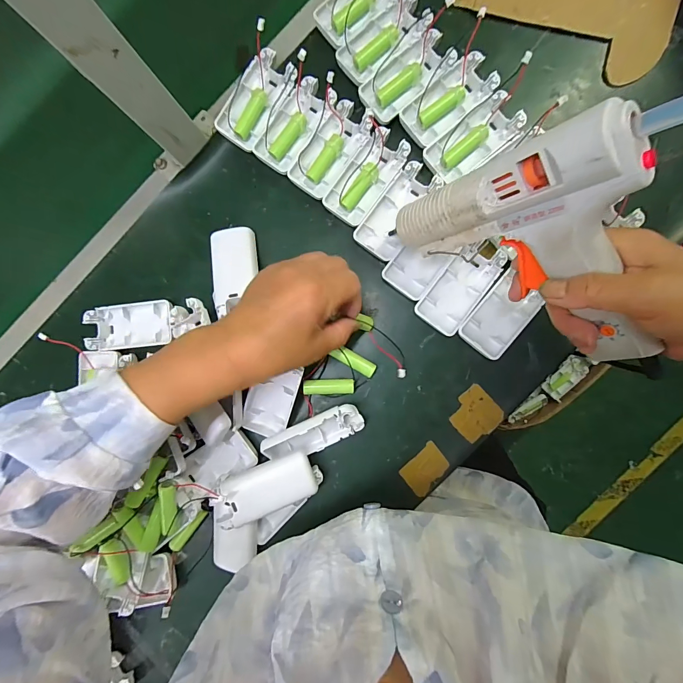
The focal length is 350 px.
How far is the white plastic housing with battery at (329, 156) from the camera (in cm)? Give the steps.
Endpoints: (366, 111), (303, 191)
True size ≈ 10.2 cm
Apparent size = √((366 − 303)² + (191 − 111)²) = 102 px
Distance = focal length × true size ÷ apparent size = 350 × 10.2 ÷ 102 = 35.0 cm
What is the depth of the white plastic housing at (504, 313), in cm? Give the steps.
Endpoints: (537, 292), (483, 356)
True size ≈ 7.9 cm
Apparent size = √((537 − 483)² + (356 − 292)²) = 84 px
Distance = focal length × true size ÷ apparent size = 350 × 7.9 ÷ 84 = 32.9 cm
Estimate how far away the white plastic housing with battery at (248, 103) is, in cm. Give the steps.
Endpoints: (276, 54), (225, 137)
True size ≈ 10.1 cm
Apparent size = √((276 − 225)² + (137 − 54)²) = 97 px
Distance = focal length × true size ÷ apparent size = 350 × 10.1 ÷ 97 = 36.4 cm
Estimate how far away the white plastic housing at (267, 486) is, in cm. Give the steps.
Endpoints: (214, 512), (313, 467)
True size ≈ 10.2 cm
Apparent size = √((313 − 214)² + (512 − 467)²) = 109 px
Distance = focal length × true size ÷ apparent size = 350 × 10.2 ÷ 109 = 32.8 cm
